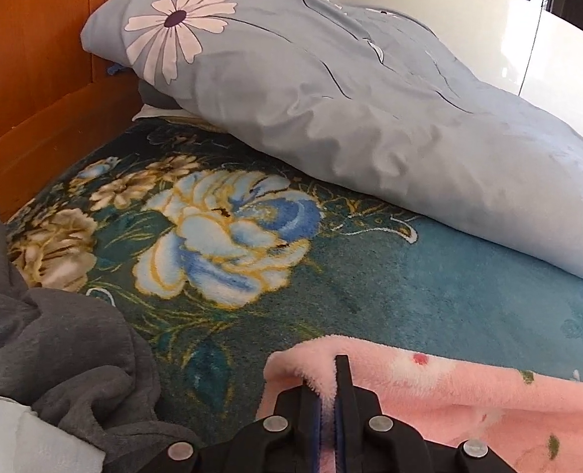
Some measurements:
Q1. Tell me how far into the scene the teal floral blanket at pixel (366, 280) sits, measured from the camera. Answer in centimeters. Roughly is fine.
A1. The z-distance from the camera to the teal floral blanket at pixel (366, 280) is 23 centimeters.

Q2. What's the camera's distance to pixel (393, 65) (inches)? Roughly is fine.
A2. The camera is separated from pixel (393, 65) by 18 inches.

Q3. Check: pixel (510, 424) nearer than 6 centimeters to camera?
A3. nope

